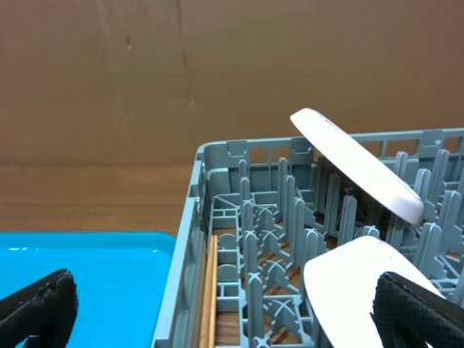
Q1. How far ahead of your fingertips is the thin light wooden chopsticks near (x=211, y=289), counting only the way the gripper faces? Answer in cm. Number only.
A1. 15.8

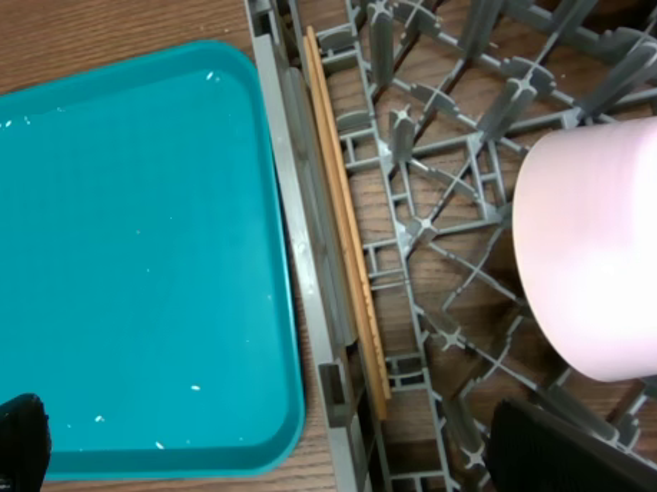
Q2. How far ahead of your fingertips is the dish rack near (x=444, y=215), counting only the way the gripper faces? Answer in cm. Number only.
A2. 20.7

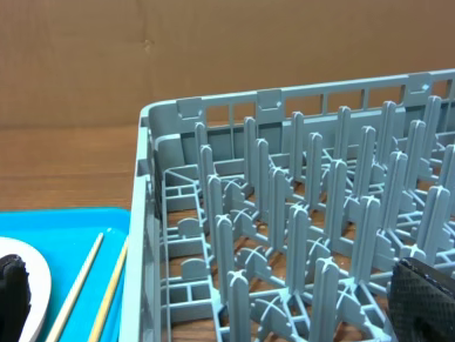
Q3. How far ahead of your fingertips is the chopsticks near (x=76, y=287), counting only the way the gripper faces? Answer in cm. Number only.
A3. 16.8

